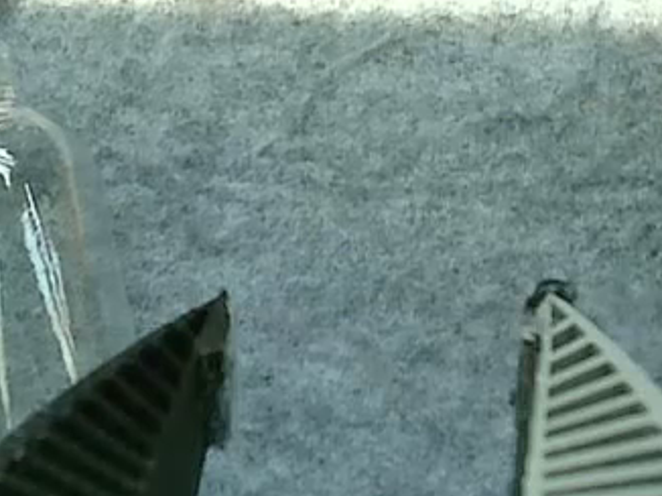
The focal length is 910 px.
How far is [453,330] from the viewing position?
19.8 centimetres

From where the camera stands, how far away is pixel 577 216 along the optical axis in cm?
20.1

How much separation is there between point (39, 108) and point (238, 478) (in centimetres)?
9.5

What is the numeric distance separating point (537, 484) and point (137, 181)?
0.131 meters

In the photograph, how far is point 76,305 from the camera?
0.200m

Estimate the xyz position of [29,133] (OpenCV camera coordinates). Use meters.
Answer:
(-0.070, -0.026, 0.206)

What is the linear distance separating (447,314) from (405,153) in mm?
36

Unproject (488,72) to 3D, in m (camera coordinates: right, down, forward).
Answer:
(0.035, -0.039, 0.206)

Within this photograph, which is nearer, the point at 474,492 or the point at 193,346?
the point at 193,346

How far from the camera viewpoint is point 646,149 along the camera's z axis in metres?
0.203

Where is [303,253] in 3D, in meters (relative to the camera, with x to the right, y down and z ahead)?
(-0.006, 0.001, 0.201)

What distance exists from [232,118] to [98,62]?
0.115 ft

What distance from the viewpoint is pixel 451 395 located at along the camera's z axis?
19.6cm

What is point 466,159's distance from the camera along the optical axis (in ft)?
0.667

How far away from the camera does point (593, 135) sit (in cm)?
20.4

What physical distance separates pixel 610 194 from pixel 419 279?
4.5 centimetres

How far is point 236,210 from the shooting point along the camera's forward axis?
20.3 centimetres

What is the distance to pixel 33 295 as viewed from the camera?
7.89 inches

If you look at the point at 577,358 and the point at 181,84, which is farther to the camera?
the point at 181,84

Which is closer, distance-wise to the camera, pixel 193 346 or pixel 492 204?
pixel 193 346

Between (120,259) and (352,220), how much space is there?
52 mm
